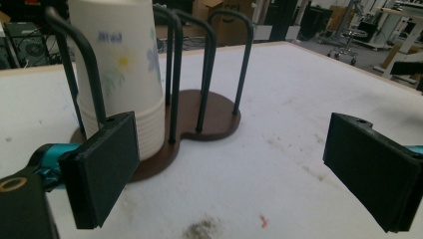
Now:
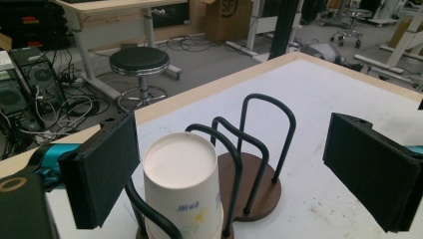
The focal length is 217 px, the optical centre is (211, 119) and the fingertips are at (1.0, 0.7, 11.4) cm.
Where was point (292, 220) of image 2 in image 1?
[247, 146]
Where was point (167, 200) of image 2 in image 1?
[86, 19]
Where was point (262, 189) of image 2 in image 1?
[220, 117]
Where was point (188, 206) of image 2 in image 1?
[109, 36]
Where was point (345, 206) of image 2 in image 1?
[304, 144]
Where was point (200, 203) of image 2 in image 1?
[123, 38]
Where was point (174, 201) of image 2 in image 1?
[93, 24]
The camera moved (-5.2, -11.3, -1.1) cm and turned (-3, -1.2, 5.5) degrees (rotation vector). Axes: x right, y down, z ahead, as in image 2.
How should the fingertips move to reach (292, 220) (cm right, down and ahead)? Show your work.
Same point in image 1: (247, 146)
Lens distortion: small
Without the rotation = (247, 146) rotated by (3, 1.2, -5.5) degrees = (253, 131)
Disparity in y = 131 − 220 = -89 px
Pixels from centre = 131 − 119 = 12 px
Depth = (focal length × move down − pixels from centre × move ahead) / disparity = (217 × (-11.3) − 12 × (-1.1)) / (-89) = (-2452.1 − (-13.2)) / (-89) = -2438.9 / (-89) = 27.4 cm
Right of the camera ≈ 10.3 cm
Down from the camera ≈ 12.9 cm
From the fingertips = (right, down, depth) − fingertips = (10.3, 12.9, 27.4) − (1.0, 0.7, 11.4) = (9.3, 12.2, 16.0) cm
Is that point where the fingertips would close? no
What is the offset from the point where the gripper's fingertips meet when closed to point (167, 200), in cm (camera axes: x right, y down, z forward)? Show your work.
Same point in image 1: (86, 19)
Lens distortion: small
Without the rotation = (86, 19) rotated by (3, 1.2, -5.5) degrees = (79, 19)
Disparity in y = 19 − 200 = -181 px
Pixels from centre = 19 − 119 = -100 px
Depth = (focal length × move down − pixels from centre × move ahead) / disparity = (217 × (-11.3) − (-100) × (-1.1)) / (-181) = (-2452.1 − 110) / (-181) = -2562.1 / (-181) = 14.2 cm
Right of the camera = (x − centre x) × depth / focal length = (167 − 211) × 14.2 / 217 = -2.9 cm
Down from the camera = (y − centre y) × depth / focal length = (200 − 119) × 14.2 / 217 = 5.3 cm
From the fingertips = (right, down, depth) − fingertips = (-2.9, 5.3, 14.2) − (1.0, 0.7, 11.4) = (-3.9, 4.6, 2.8) cm
Is that point where the fingertips would close? no
